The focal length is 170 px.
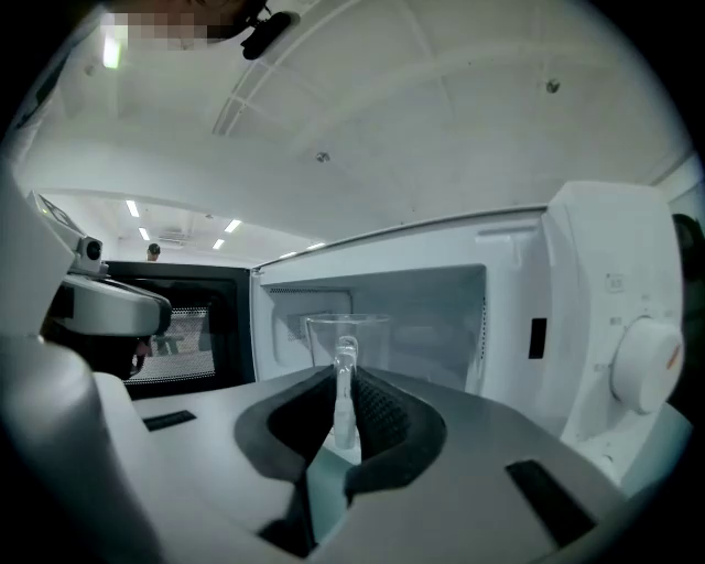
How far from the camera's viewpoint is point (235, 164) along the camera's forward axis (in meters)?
1.931

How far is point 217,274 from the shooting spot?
0.216 metres

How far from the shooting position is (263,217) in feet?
8.355

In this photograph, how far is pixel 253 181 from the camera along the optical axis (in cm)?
223.4

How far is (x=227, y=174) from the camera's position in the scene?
1.908 metres

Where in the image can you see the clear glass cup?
(332,334)

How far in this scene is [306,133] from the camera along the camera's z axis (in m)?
2.125

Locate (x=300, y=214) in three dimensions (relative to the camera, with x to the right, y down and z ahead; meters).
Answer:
(-1.007, -1.330, 3.036)

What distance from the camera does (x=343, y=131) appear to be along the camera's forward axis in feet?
7.077

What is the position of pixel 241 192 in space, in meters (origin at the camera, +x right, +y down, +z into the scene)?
(-1.735, -1.424, 2.155)

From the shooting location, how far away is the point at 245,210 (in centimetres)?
228.1

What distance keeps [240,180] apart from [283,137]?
1007 millimetres
